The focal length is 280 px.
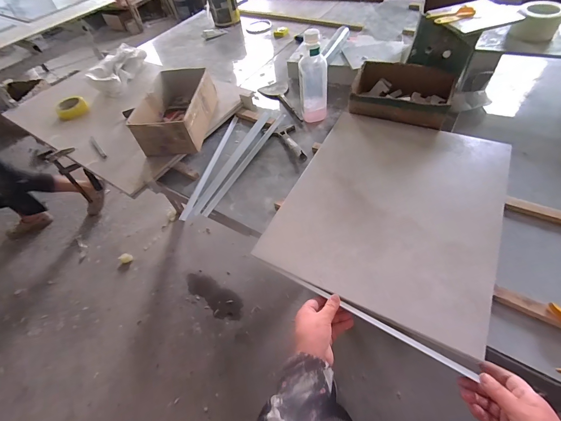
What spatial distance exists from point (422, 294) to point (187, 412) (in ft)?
3.79

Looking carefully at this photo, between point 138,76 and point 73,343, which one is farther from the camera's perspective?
point 73,343

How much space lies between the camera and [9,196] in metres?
1.59

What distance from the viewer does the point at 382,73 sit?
80.6 cm

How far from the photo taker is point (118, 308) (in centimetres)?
148.2

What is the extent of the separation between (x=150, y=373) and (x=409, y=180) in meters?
1.34

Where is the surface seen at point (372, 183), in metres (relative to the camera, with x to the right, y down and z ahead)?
(0.220, -0.063, 0.660)

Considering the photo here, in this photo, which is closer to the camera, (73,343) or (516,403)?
(516,403)

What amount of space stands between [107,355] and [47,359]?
299 millimetres

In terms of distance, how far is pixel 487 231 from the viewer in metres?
0.55

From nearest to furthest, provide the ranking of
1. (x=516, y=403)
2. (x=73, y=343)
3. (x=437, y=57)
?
(x=516, y=403)
(x=437, y=57)
(x=73, y=343)

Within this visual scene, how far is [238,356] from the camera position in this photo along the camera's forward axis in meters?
1.28

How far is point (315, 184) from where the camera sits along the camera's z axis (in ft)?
2.24

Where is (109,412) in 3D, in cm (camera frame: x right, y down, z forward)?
(-72.6, 85.8, 117.9)

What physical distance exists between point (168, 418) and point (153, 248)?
0.88 meters

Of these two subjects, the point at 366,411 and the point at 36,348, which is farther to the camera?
the point at 36,348

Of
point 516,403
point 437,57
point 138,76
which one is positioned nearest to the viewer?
point 516,403

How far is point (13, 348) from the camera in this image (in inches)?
54.04

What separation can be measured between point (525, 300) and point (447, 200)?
0.747 ft

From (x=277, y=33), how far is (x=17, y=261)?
204.9 cm

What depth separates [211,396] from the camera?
1186 mm

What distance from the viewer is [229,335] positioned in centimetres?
133.9

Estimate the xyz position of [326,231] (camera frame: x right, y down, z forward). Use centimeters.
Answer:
(10.3, 4.6, 61.7)
